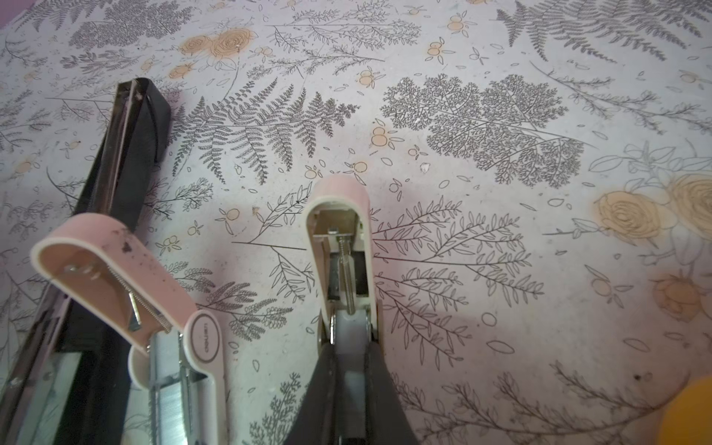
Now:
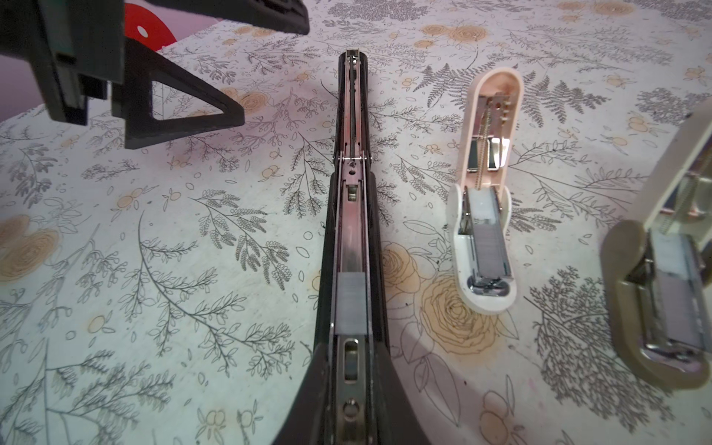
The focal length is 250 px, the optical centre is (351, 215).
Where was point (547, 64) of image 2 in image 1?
[306, 70]
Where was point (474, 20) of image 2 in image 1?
[239, 19]
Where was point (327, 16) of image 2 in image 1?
[68, 49]
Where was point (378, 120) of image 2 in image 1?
hidden
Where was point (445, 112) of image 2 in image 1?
[192, 179]
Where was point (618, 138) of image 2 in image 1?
[360, 163]
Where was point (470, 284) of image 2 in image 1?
out of view
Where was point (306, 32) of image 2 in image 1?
moved
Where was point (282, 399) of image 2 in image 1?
out of view
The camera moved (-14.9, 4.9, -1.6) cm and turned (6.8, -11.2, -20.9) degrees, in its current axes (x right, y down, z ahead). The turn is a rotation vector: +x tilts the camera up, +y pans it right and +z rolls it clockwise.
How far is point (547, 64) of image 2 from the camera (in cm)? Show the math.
In image 1: (306, 70)
Lens distortion: small, but non-square pixels can throw off triangulation
Depth ≈ 24.5 cm
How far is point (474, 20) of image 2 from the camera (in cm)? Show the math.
In image 1: (239, 19)
Lens distortion: small, but non-square pixels can throw off triangulation
Depth ≈ 31.7 cm
